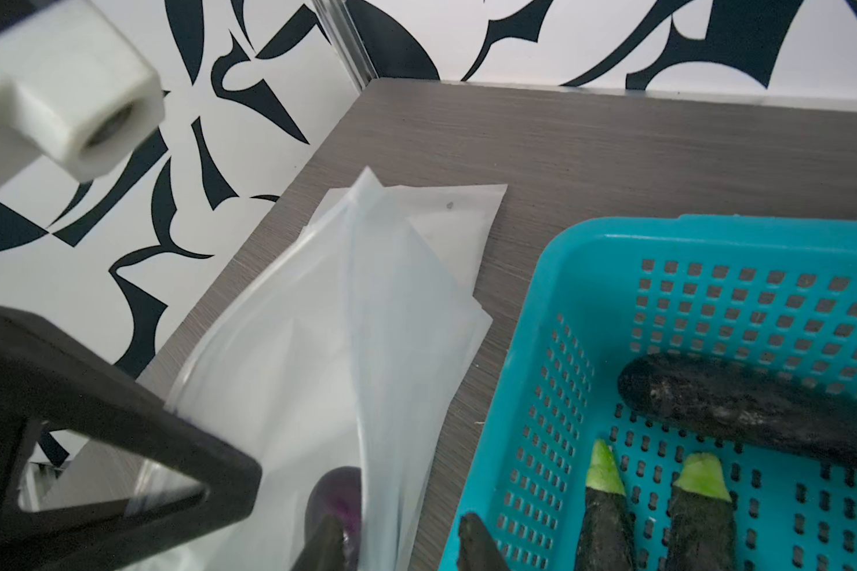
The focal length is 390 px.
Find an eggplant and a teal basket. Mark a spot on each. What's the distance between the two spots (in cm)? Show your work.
Eggplant: at (725, 402), depth ~ 20.9 cm
Teal basket: at (841, 306), depth ~ 18.0 cm
Gap in the image plane ~ 5.7 cm
Depth gap = 20.9 - 18.0 = 2.9 cm
Distance = sqrt(gap in the image plane**2 + depth gap**2) = sqrt(5.7**2 + 2.9**2) = 6.4 cm
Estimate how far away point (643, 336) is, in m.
0.25
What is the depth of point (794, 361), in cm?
21.1
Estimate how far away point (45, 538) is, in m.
0.10
